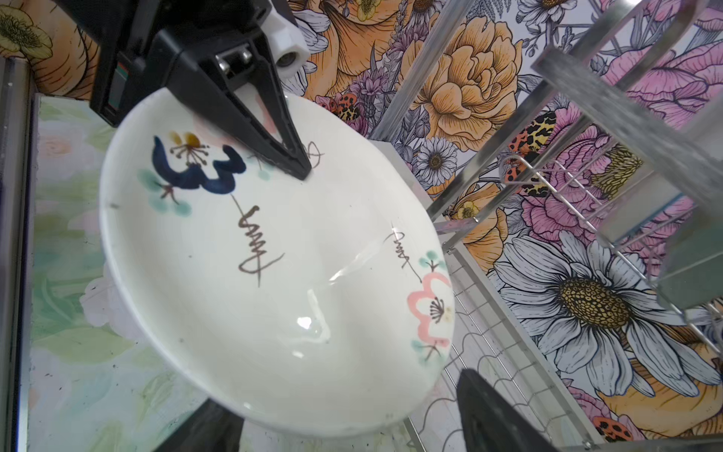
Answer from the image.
**In the direction the gripper is pointing, how far off is the dish rack at (493,347) in cm?**
21.9 centimeters.

**In the direction the gripper is pointing, how far off is the cream plate at (282,280) in cm?**
4.3 centimeters.

**How far left/right must the TCP travel to sit in line with the cream plate at (282,280) in cm?**
Left by 3.4 centimeters.

